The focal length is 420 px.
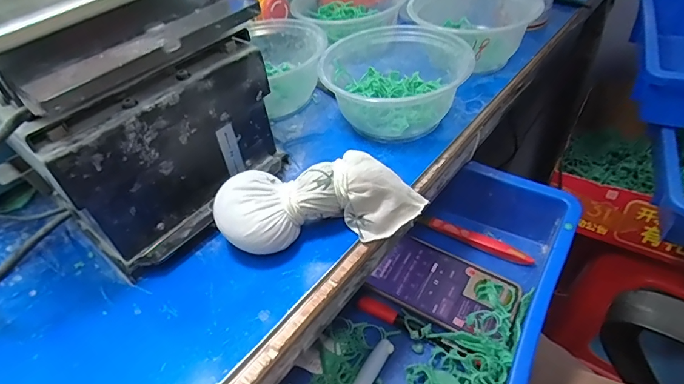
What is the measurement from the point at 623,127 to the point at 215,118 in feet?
2.514

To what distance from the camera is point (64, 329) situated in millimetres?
282

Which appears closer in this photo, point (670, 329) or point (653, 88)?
point (670, 329)

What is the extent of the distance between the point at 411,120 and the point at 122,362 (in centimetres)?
28.0

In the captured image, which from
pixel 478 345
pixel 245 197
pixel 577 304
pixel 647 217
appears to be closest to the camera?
pixel 245 197

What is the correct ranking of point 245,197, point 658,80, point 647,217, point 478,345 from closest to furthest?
point 245,197
point 478,345
point 658,80
point 647,217

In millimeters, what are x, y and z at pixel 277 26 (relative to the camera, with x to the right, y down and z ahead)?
(-72, -186, 472)

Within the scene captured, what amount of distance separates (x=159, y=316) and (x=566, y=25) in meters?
0.568

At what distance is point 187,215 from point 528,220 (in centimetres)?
33.9

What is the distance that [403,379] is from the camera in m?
0.375

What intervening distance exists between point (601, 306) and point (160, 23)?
30.71 inches

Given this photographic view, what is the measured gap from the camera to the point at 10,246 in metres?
0.343

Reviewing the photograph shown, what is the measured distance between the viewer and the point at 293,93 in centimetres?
43.5

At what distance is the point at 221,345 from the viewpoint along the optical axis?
10.37 inches

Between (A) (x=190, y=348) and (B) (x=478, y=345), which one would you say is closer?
(A) (x=190, y=348)

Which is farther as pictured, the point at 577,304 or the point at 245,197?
the point at 577,304

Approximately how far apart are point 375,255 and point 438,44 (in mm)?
217

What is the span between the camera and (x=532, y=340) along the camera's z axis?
322 mm

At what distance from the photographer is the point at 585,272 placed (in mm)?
691

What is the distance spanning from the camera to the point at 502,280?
1.392 ft

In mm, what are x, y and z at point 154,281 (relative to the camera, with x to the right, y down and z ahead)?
(-135, 65, 305)

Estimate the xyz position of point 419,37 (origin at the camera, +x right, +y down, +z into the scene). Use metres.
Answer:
(0.076, -0.153, 0.417)

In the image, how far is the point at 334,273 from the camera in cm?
29.9
